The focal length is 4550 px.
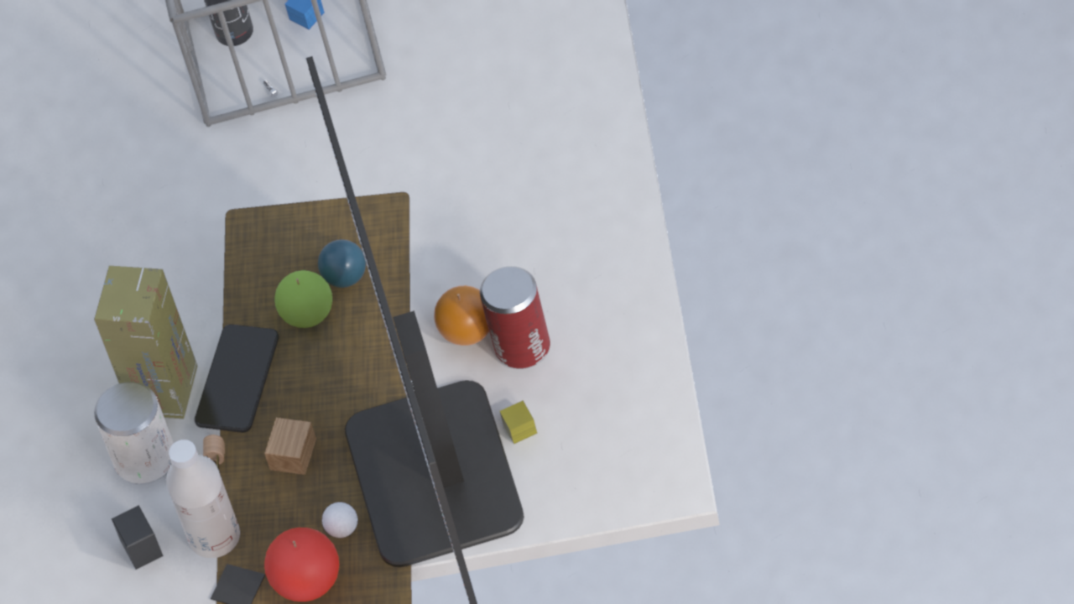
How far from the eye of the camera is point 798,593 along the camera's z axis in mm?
6075

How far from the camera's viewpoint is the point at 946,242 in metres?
6.366

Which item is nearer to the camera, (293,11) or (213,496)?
(213,496)

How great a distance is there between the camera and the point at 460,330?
5.266m

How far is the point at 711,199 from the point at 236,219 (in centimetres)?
117.4

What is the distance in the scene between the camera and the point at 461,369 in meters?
5.293

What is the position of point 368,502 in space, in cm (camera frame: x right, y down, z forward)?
(-19.2, 22.9, 519.3)

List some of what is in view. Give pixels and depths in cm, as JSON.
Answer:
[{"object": "block", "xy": [290, 445], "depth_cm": 522.1}, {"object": "tile", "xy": [237, 585], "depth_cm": 516.3}]

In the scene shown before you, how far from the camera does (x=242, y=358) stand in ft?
17.506

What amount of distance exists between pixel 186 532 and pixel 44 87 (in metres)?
0.729

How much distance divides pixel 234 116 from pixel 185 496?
636mm

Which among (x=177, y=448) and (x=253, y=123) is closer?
(x=177, y=448)

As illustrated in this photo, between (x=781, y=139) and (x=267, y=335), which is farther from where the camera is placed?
(x=781, y=139)

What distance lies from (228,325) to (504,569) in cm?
92.0

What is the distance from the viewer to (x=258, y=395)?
5303 millimetres

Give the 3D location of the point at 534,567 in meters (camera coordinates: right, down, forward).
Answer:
(-0.004, 0.359, 6.157)

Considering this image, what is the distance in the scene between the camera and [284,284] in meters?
5.327

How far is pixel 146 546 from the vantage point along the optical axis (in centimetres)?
517.3
